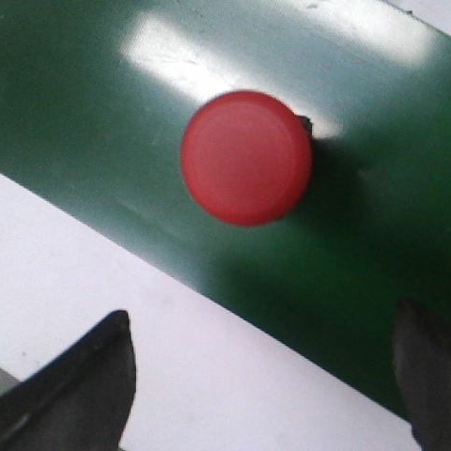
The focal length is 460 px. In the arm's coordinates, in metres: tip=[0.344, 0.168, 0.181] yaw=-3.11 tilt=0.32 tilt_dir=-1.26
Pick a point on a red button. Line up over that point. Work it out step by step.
Red button: at (245, 157)
Where the gripper would land: (287, 275)
Gap right in the picture: about -0.005 m
Gap up in the picture: about 0.046 m
Picture right, in the arm's axes = (cos(yaw), sin(yaw)) = (cos(-3.11), sin(-3.11)) = (-1.000, -0.032)
Picture up, in the arm's axes = (-sin(yaw), cos(yaw)) = (0.032, -1.000)
Move = gap right * picture right + gap up * picture up = -0.005 * (-1.000, -0.032) + 0.046 * (0.032, -1.000) = (0.006, -0.046) m
New position = tip + move = (0.344, 0.168) + (0.006, -0.046) = (0.350, 0.122) m
Distance to move = sqrt(0.006^2 + (-0.046)^2) = 0.046 m
Lined up already (within 0.02 m)? 0.046 >= 0.02, so no
